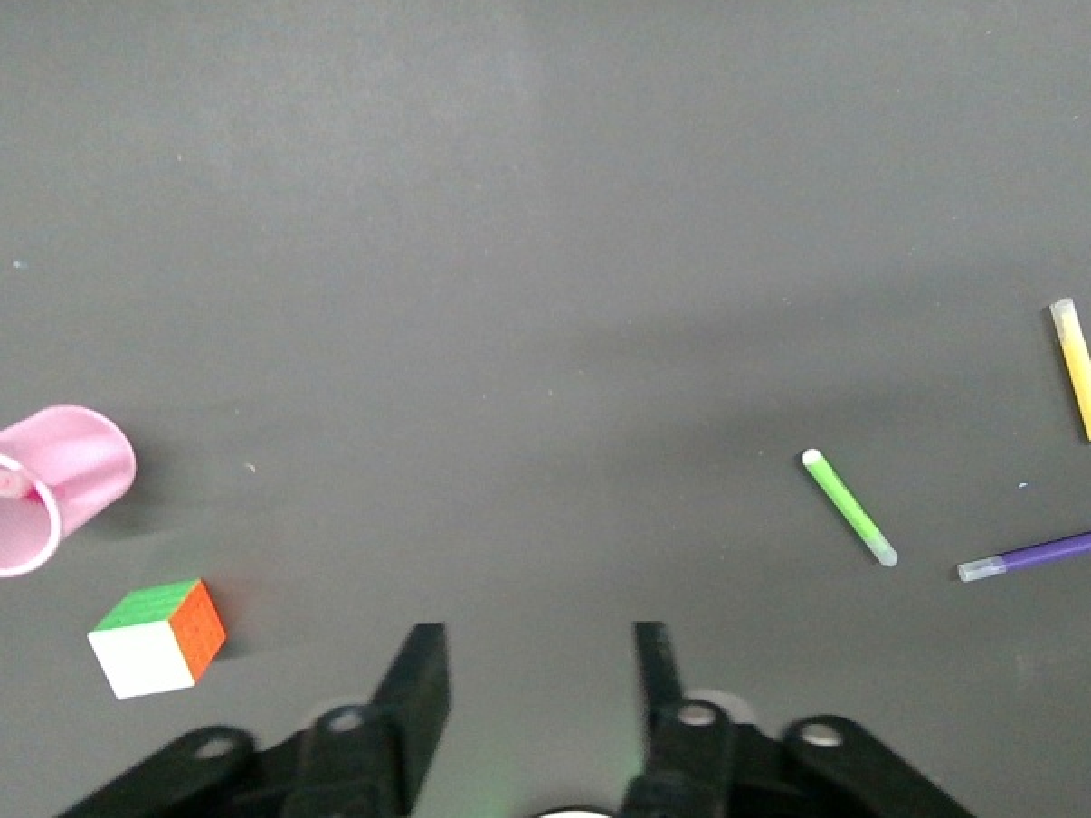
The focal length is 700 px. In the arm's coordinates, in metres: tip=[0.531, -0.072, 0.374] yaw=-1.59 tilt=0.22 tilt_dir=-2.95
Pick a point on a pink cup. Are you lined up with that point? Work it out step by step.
Pink cup: at (60, 484)
Going straight down, the gripper lands at: (546, 357)
Error right in the image ≈ -0.317 m
Error up in the image ≈ -0.057 m
Image right, in the arm's axes = (cos(yaw), sin(yaw)) = (cos(-1.59), sin(-1.59)) = (-0.019, -1.000)
Image up, in the arm's axes = (-sin(yaw), cos(yaw)) = (1.000, -0.019)
Move = error right × image right + error up × image up = -0.317 × (-0.019, -1.000) + (-0.057) × (1.000, -0.019) = (-0.051, 0.318) m
Goal = tip + move = (0.531, -0.072) + (-0.051, 0.318) = (0.480, 0.246) m
Length of the move = √((-0.051)² + 0.318²) = 0.322 m
Lined up (within 0.02 m)? 0.322 ≥ 0.02, so no
